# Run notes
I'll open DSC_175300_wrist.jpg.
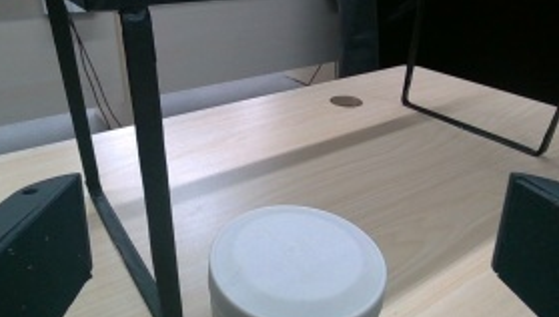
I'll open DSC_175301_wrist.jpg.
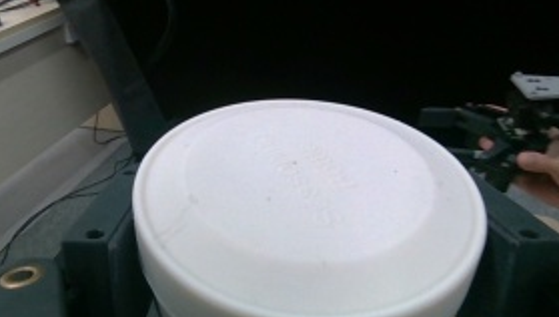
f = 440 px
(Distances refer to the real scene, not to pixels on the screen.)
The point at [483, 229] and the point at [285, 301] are 0.04 metres apart.
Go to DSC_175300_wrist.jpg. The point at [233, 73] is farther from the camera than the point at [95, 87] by 0.46 metres.
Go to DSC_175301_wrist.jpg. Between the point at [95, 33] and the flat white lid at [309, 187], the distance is 1.76 metres.
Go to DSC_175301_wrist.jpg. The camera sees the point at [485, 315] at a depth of 0.08 metres.
